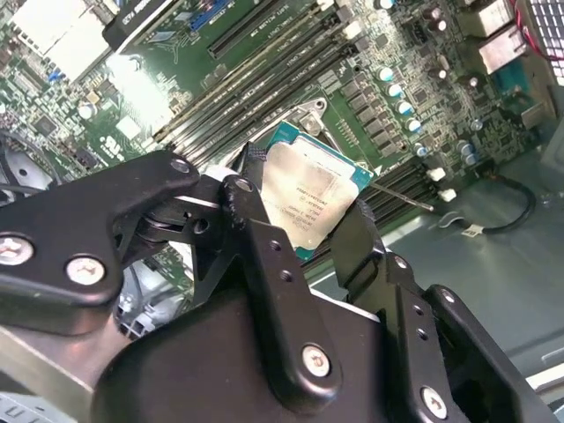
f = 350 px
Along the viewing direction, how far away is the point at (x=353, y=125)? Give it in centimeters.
24.4 centimeters.
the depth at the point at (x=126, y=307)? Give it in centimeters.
33.1 centimeters.
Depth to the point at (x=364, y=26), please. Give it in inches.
8.5 inches.
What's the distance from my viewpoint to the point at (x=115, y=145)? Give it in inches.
9.8 inches.
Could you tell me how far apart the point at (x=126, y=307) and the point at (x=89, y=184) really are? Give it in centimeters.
28.8 centimeters.
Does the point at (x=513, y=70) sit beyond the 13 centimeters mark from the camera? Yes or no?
Yes.
